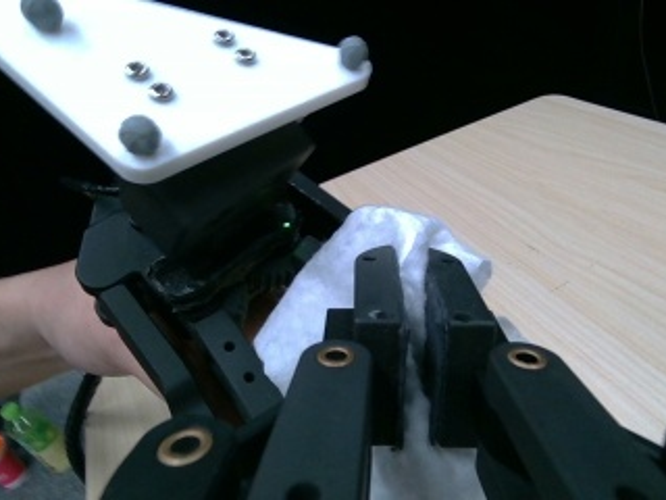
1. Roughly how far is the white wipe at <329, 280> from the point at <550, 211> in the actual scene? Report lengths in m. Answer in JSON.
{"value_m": 0.348}
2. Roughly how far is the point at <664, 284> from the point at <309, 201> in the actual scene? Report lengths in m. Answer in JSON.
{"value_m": 0.277}
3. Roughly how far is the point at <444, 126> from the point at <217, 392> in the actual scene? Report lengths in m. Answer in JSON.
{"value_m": 0.883}
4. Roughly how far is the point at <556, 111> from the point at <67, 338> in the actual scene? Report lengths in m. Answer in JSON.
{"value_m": 0.557}
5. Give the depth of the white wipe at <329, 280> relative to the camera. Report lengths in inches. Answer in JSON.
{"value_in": 3.8}
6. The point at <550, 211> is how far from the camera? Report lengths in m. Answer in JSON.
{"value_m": 0.385}
